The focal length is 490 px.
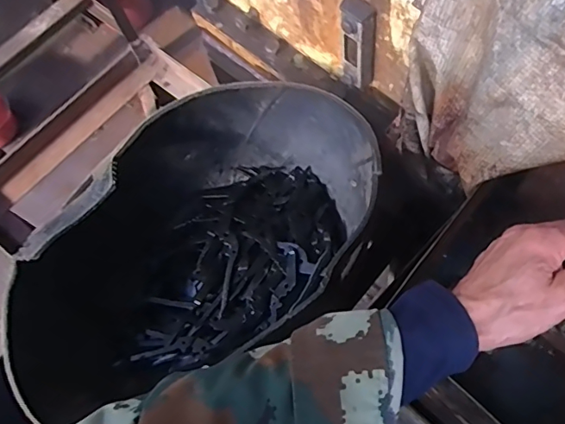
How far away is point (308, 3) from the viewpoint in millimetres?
597

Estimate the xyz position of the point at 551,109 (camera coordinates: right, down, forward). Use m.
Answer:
(0.197, -0.075, 0.339)

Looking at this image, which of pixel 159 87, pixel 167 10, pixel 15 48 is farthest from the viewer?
pixel 167 10

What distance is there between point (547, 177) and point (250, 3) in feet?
1.510

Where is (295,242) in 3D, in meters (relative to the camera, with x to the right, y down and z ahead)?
(0.021, 0.041, 0.647)

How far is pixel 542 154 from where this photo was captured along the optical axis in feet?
1.194

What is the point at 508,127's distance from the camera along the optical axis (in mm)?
375

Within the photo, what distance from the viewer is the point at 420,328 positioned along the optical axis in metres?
0.312

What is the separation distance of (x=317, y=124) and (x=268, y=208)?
13.1 centimetres

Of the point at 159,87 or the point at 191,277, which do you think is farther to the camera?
the point at 159,87

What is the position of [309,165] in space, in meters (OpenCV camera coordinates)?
(0.041, -0.063, 0.681)

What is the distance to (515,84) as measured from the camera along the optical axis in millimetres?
355

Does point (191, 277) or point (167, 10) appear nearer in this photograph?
point (191, 277)

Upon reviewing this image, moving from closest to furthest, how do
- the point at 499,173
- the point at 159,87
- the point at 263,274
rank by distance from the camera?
1. the point at 499,173
2. the point at 263,274
3. the point at 159,87

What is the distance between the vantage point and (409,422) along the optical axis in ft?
1.602

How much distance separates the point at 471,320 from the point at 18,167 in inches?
29.00

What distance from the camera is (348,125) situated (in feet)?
1.901

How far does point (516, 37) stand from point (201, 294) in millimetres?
466

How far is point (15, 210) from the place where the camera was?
815 millimetres

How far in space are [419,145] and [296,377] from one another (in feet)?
1.105

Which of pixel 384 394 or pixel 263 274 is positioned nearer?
pixel 384 394

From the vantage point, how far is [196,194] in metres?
0.737

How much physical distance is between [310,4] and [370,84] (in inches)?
4.43
